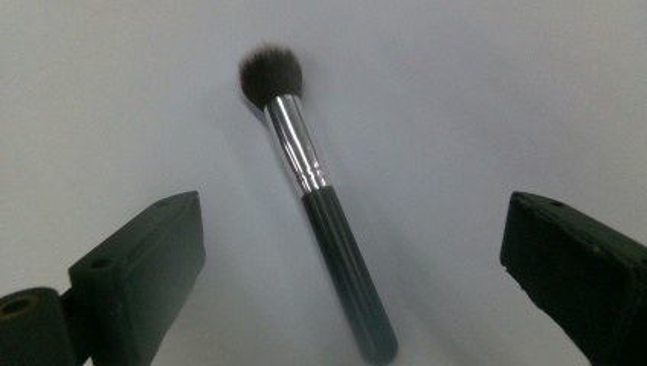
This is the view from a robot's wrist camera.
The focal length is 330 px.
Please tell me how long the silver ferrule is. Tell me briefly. Best guess, 51 mm.
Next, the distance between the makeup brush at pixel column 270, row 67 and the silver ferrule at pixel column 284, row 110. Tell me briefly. roughly 23 mm
